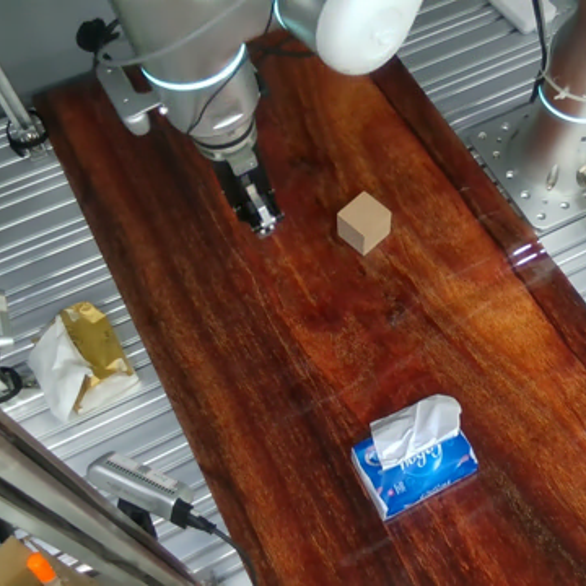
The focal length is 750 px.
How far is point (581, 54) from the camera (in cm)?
98.8
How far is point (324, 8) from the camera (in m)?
0.607
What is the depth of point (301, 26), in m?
0.633
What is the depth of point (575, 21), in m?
0.970
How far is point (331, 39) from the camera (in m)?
0.616
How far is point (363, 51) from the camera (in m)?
0.634
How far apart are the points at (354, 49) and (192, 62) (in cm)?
15.0
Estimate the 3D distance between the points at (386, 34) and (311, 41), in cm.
6.4
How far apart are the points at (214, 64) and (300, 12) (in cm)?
10.3
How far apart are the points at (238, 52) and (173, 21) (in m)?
0.085
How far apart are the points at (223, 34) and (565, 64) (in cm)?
52.9
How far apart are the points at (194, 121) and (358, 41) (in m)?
0.201
